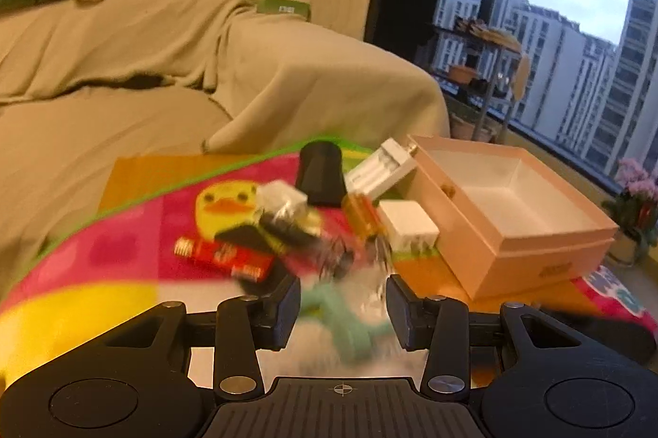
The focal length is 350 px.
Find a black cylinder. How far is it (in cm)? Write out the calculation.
Position in the image: (320, 173)
Edge pixels: (296, 174), (343, 174)
Apparent size = 343 - 296 = 47 px
True size ≈ 4.8 cm
Depth = focal length × true size / apparent size = 350 × 4.8 / 47 = 35.7 cm
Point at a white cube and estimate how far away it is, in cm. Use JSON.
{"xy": [409, 228], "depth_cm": 31.5}
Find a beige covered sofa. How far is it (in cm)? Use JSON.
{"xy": [104, 74], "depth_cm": 75.6}
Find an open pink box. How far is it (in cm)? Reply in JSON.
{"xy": [515, 211], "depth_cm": 43.0}
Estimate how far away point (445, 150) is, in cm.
41.6
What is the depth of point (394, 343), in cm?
22.7
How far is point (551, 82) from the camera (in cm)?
211.1
